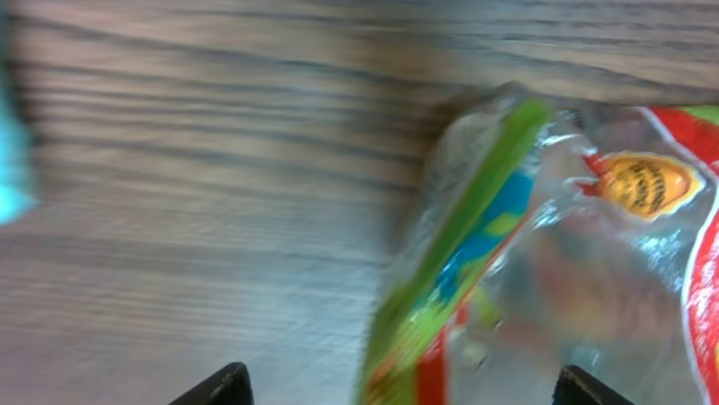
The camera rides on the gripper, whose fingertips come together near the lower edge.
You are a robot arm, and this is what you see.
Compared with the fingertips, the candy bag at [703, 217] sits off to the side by 7.8 centimeters to the right.
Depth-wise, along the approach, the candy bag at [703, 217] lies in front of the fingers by 3.3 centimeters.
